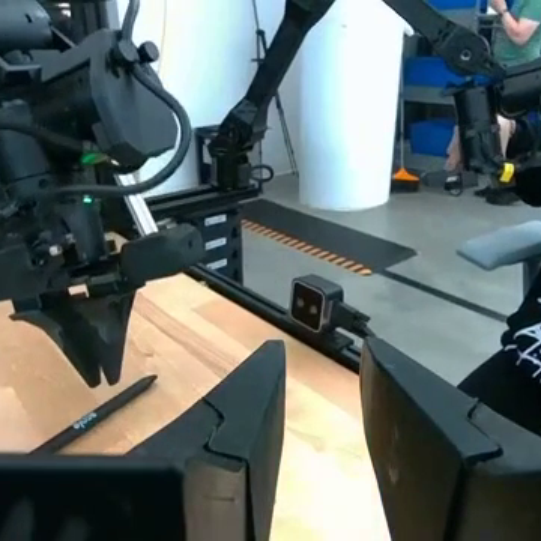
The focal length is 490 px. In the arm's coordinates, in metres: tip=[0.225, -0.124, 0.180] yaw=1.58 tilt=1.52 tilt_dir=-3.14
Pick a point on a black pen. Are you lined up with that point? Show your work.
Black pen: pixel (99, 414)
Spot straight below the gripper: below the picture
Gap right in the picture ≈ -0.150 m
Gap up in the picture ≈ 0.208 m
Picture right, in the arm's axes = (cos(yaw), sin(yaw)) = (cos(1.58), sin(1.58)) = (-0.009, 1.000)
Picture up, in the arm's axes = (-sin(yaw), cos(yaw)) = (-1.000, -0.009)
Move = gap right * picture right + gap up * picture up = -0.150 * (-0.009, 1.000) + 0.208 * (-1.000, -0.009) = (-0.207, -0.152) m
Target = tip + move = (0.225, -0.124) + (-0.207, -0.152) = (0.018, -0.276) m
Length of the move = sqrt((-0.207)^2 + (-0.152)^2) = 0.257 m
Lined up (within 0.02 m)? 0.257 >= 0.02, so no
